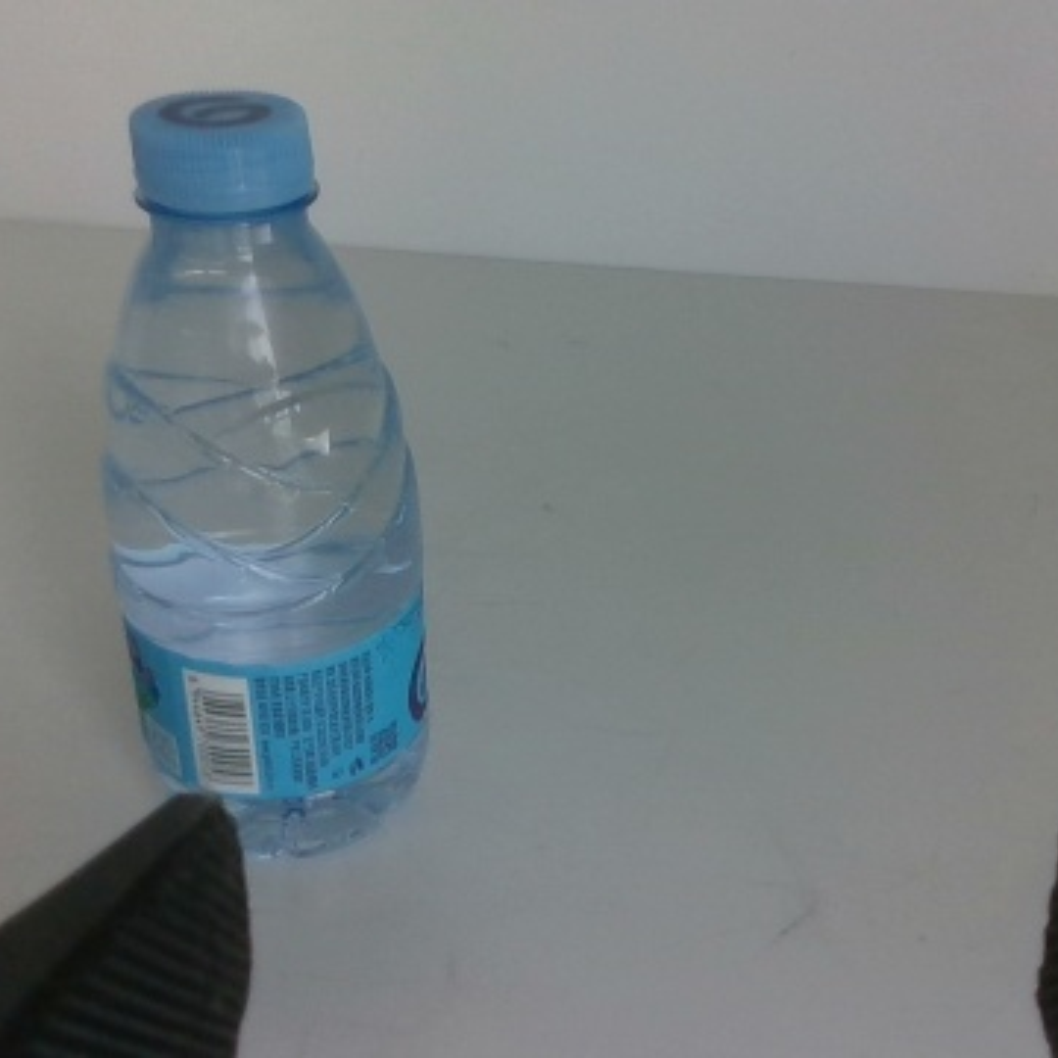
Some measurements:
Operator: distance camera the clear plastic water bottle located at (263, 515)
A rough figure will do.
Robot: The clear plastic water bottle located at (263, 515) sits about 10 in away.
